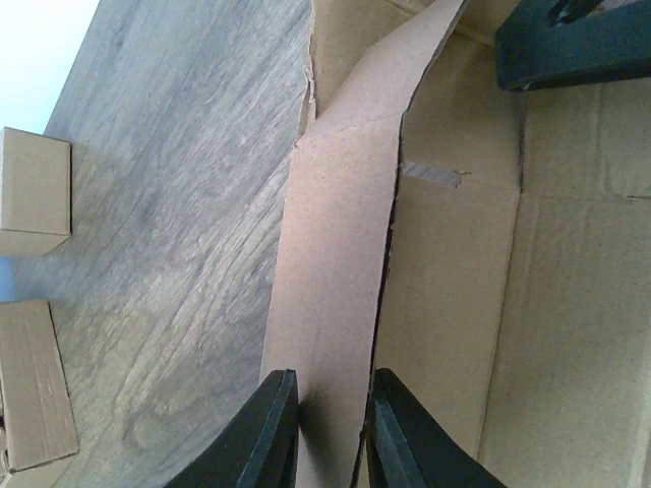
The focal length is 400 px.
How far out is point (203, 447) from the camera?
258mm

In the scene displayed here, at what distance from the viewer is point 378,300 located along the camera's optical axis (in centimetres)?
7.6

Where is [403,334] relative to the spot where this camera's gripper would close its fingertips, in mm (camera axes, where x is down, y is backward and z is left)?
(-4, -46, -25)

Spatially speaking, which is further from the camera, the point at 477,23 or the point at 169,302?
the point at 169,302

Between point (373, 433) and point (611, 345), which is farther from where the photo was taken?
point (611, 345)

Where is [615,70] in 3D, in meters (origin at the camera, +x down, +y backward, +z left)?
(-0.034, -0.075, -0.054)

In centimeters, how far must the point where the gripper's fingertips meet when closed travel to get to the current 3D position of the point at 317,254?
3.3

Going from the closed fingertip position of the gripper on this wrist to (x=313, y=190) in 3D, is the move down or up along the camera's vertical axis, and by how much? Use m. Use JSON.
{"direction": "up", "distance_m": 0.049}

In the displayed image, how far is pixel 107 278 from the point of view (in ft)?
1.214

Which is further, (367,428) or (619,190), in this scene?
(619,190)

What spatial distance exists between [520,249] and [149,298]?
0.279 metres

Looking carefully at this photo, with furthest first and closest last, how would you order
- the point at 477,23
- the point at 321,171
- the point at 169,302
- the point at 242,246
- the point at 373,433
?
the point at 169,302, the point at 242,246, the point at 477,23, the point at 321,171, the point at 373,433

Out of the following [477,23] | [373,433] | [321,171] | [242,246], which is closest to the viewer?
[373,433]

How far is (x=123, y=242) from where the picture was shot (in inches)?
13.97

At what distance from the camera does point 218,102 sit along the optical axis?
281 millimetres

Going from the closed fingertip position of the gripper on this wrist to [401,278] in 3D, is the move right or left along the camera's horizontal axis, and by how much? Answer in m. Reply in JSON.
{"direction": "right", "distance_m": 0.024}

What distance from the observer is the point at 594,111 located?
0.136 metres

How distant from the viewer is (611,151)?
133 millimetres

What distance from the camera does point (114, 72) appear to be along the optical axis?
0.396 meters

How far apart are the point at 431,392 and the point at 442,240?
5.6 centimetres

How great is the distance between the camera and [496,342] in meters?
0.152

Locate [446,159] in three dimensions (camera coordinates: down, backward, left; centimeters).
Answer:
(-3.1, -14.0, -4.1)

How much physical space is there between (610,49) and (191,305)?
0.269 m

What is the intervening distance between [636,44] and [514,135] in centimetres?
8.2

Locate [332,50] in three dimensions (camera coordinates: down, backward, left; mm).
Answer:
(-55, -110, -1)

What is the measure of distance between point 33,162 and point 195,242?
0.876ft
